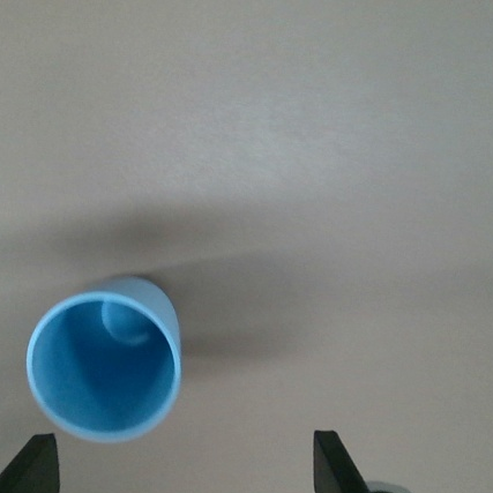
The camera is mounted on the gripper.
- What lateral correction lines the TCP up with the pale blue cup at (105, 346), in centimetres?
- 6.6 cm to the left.
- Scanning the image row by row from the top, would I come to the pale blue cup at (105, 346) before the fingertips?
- Yes.
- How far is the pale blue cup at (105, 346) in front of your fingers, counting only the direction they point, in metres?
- 0.157 m.
